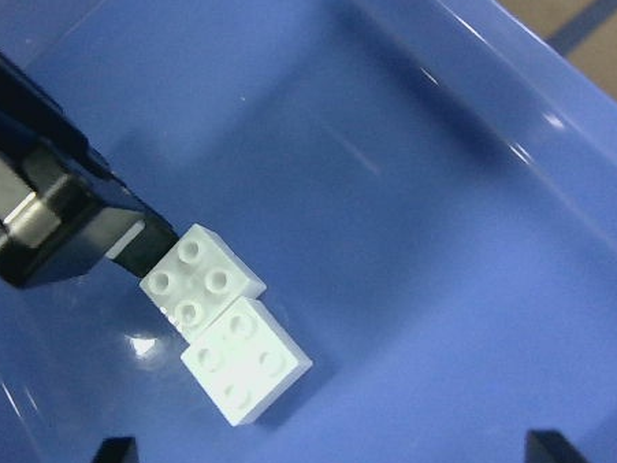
Kindly provide the distance between the point at x=86, y=415 and the point at x=489, y=40. [cm] Just the number.
20.6
In terms of distance to the camera, which is greater: the point at x=86, y=415 or the point at x=489, y=40?
point at x=86, y=415
How far does the point at x=396, y=121 lie from the point of view of this shot, in cm? Just the number.
24.4
Checking: how far is the point at x=270, y=28 from my camera right now, in cm? Just the number.
26.7
Depth reading at the point at x=508, y=156, in cm? Just the number.
22.9
Depth to the point at x=241, y=26, please. [cm] Just the number.
27.1
